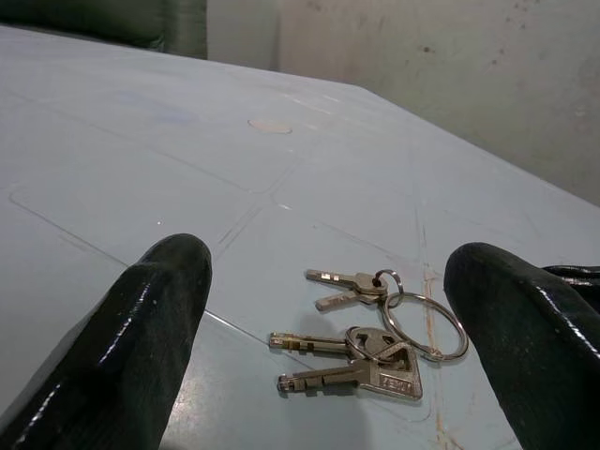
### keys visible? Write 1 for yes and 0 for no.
1

